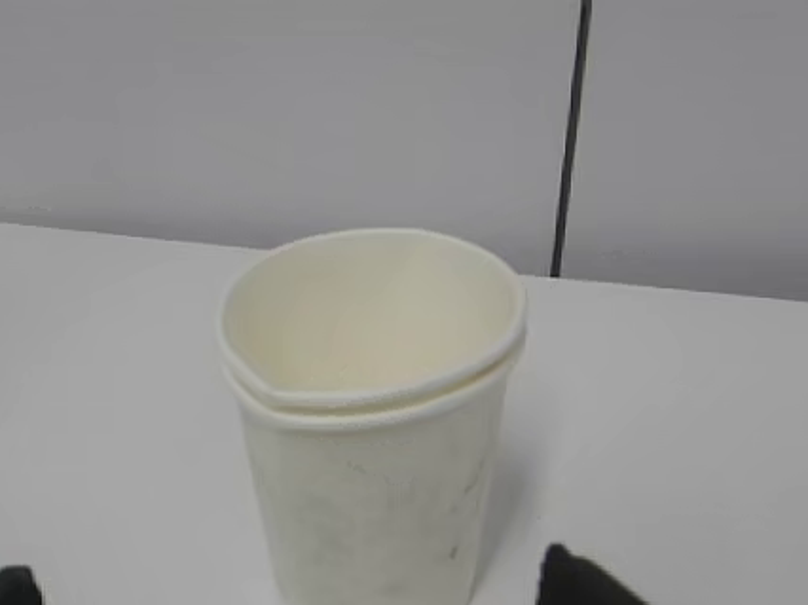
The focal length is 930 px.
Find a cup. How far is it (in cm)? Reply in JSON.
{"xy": [372, 342], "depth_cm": 24.2}
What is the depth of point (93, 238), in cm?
45.4
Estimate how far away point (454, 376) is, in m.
0.18
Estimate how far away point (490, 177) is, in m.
0.39
